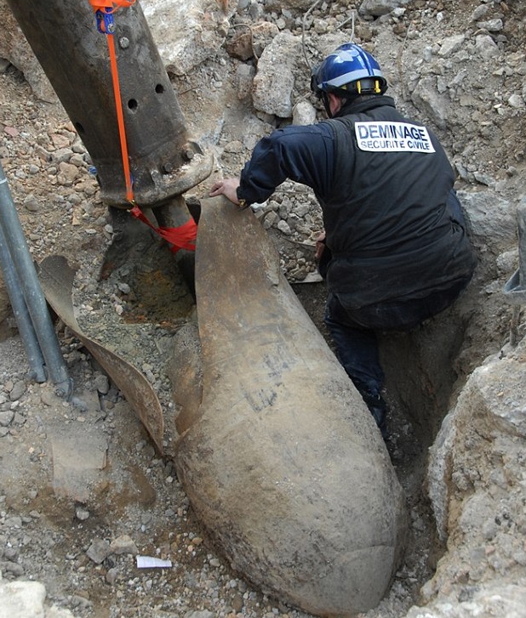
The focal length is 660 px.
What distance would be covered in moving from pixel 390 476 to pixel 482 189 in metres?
1.62

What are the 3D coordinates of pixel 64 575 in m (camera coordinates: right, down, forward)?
(-0.70, 0.95, 2.34)

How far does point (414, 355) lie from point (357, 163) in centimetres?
104

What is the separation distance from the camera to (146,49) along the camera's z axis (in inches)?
106

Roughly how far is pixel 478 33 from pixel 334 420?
8.57 feet

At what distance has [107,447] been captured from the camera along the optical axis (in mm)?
2651

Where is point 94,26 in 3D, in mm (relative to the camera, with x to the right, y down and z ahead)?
(-622, -1041, 2440)

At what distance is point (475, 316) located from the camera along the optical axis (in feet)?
9.77

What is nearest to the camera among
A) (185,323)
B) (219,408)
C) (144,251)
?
(219,408)

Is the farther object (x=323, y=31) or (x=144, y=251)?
(x=323, y=31)

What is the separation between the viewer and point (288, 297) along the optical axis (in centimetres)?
273

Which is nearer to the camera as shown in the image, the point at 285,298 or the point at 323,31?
the point at 285,298

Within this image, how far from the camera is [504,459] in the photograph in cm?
213

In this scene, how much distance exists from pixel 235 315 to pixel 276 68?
199cm

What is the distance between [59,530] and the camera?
2427 mm

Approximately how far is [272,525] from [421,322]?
1.40 m

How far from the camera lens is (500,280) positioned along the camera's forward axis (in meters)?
2.98

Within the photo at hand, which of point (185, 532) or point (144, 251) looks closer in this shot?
point (185, 532)

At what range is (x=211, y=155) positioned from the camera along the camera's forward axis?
308cm

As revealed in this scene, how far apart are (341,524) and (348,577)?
0.18m

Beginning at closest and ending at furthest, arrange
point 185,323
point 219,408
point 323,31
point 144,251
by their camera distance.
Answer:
point 219,408 < point 185,323 < point 144,251 < point 323,31

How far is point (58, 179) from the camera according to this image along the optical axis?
3.49 m

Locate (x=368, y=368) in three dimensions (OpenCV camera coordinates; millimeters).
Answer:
(520, 295, 3273)
